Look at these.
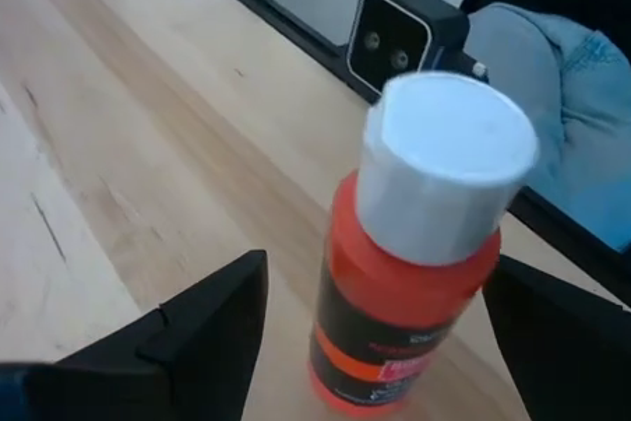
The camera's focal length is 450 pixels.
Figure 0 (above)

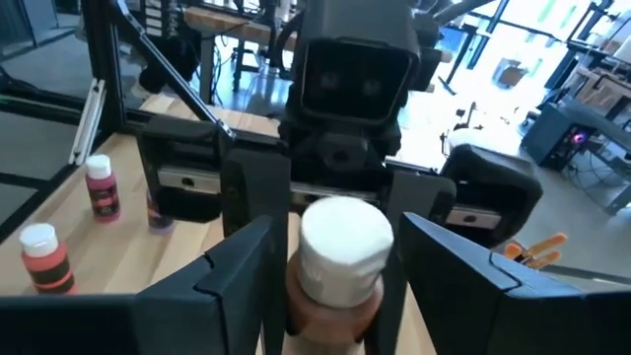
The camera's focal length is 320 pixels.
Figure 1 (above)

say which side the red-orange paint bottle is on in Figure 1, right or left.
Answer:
left
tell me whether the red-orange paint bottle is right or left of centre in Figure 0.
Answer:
right
